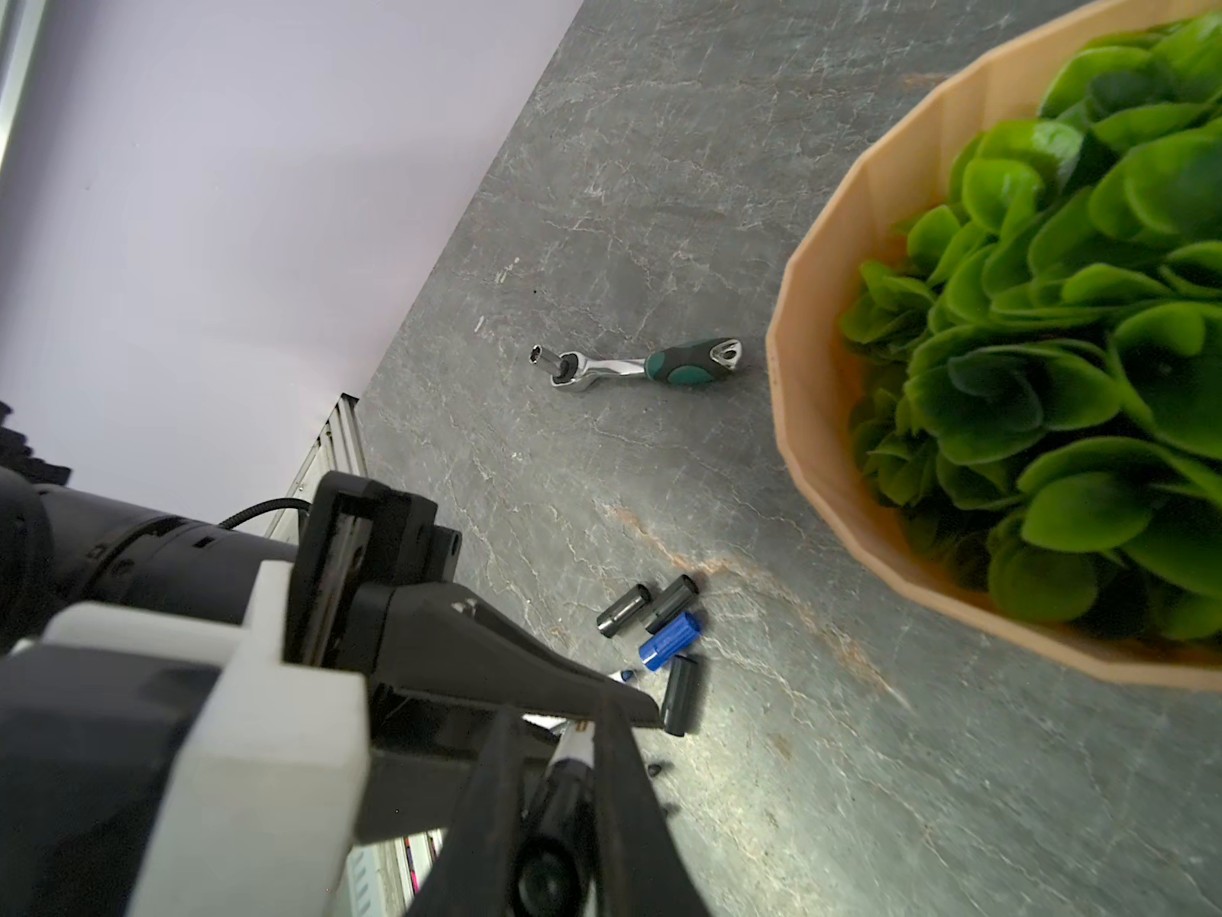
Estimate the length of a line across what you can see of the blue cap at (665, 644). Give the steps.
Real size: about 3.6 cm
Edges: (643, 663), (697, 619)
Size in pixels = sqrt((697 - 643)^2 + (663 - 619)^2) = 70 px
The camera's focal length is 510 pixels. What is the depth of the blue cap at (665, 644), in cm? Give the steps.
Distance from the camera = focal length * real size / size in pixels = 510 * 3.6 / 70 = 26.2 cm
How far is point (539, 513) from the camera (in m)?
0.383
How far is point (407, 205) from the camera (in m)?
0.613
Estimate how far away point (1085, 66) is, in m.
0.117
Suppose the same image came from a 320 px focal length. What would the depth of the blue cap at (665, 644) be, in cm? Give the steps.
Distance from the camera = focal length * real size / size in pixels = 320 * 3.6 / 70 = 16.5 cm
